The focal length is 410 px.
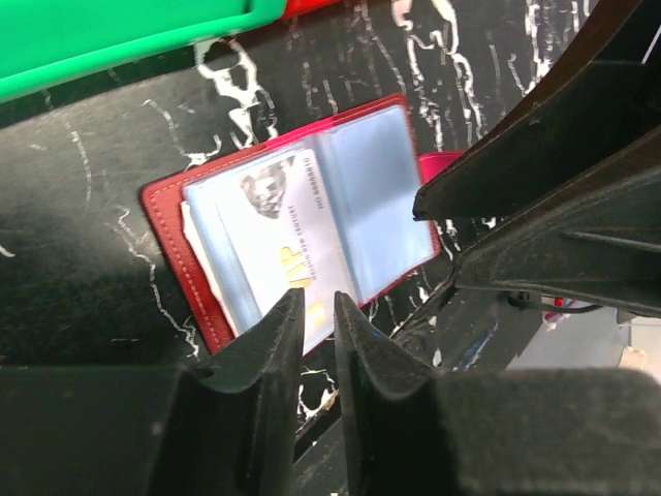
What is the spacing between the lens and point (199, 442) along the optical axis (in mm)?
35

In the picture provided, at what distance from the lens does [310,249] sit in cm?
19.2

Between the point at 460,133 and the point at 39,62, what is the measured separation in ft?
0.84

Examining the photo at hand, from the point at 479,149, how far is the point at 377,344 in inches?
4.09

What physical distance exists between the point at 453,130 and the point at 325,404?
202 mm

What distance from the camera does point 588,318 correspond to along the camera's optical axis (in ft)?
1.82

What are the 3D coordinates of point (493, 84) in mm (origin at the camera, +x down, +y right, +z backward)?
(-130, 133, -313)

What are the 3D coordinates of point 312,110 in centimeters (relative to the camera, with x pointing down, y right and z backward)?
(-7.0, -0.5, -20.0)

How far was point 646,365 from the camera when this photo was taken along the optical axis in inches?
27.80

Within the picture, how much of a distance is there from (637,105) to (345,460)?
0.17 meters

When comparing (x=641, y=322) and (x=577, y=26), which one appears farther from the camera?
(x=641, y=322)

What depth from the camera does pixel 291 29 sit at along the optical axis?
7.35 inches

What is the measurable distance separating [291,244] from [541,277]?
10.1 centimetres

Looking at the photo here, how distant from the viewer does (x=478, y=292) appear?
1.113 ft

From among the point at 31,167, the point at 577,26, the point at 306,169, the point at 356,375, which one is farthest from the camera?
the point at 577,26

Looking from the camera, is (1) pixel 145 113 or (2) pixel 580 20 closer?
(1) pixel 145 113

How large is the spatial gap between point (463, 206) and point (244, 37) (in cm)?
11.8

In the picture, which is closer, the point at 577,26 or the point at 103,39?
the point at 103,39

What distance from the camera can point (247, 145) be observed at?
0.18 metres

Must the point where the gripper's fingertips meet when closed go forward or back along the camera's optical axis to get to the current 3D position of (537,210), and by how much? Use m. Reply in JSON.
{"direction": "back", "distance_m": 0.025}

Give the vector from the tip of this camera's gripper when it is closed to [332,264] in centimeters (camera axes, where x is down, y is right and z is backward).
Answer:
(-1.2, 0.6, -5.2)

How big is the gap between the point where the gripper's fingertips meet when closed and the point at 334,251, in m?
0.06

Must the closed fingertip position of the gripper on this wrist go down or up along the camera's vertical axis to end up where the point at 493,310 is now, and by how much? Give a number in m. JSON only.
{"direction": "down", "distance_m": 0.034}

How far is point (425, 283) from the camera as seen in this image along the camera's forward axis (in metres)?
0.28

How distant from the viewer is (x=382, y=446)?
0.05m

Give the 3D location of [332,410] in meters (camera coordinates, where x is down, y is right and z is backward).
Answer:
(0.093, 0.005, -0.236)

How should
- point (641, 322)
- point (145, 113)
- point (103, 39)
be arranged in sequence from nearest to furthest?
point (103, 39), point (145, 113), point (641, 322)
